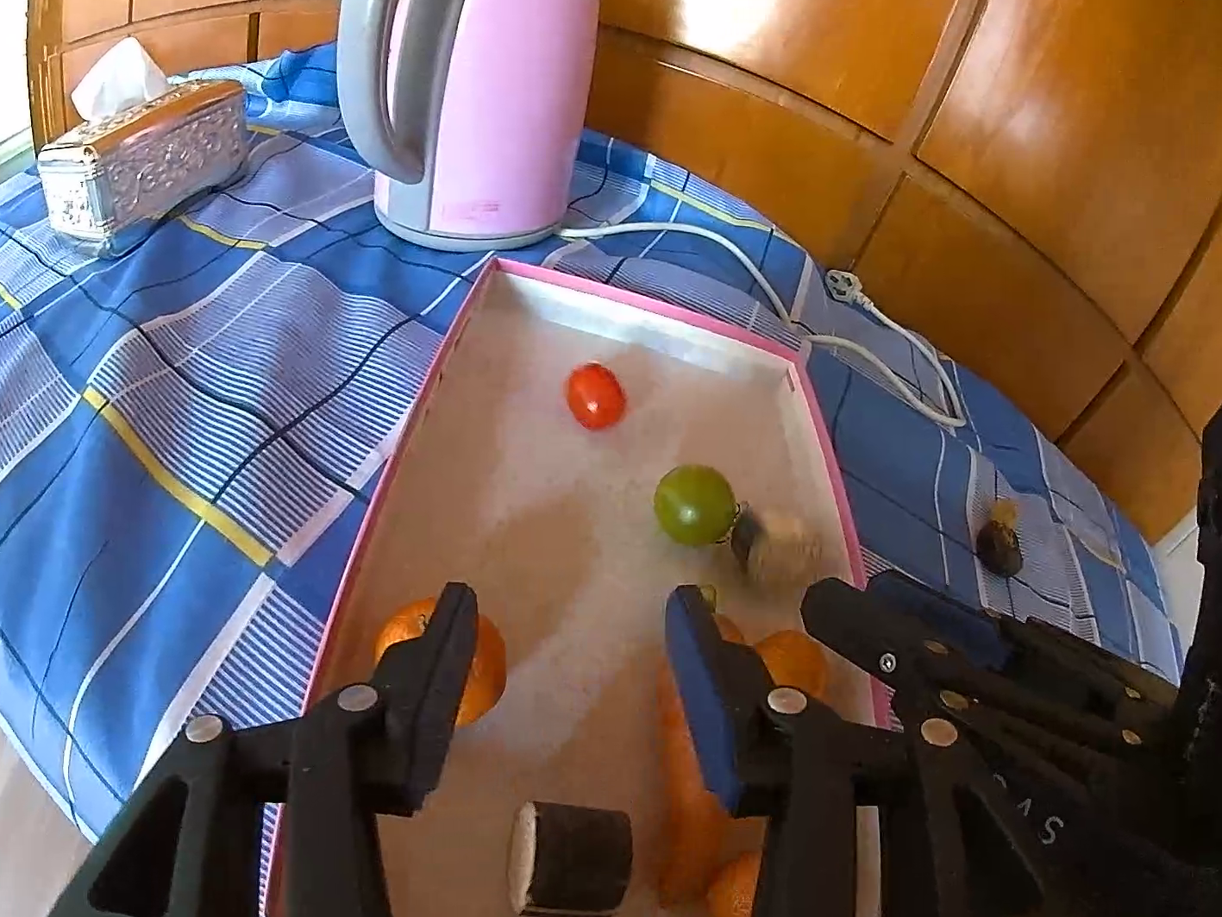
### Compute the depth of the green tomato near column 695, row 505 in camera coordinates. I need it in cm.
roughly 19.8 centimeters

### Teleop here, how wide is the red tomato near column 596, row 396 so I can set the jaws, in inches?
roughly 1.0 inches

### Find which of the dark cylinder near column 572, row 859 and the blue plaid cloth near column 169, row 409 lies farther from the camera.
the blue plaid cloth

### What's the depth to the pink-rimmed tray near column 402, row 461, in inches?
roughly 7.1 inches

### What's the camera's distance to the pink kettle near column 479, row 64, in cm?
roughly 23.2 centimeters

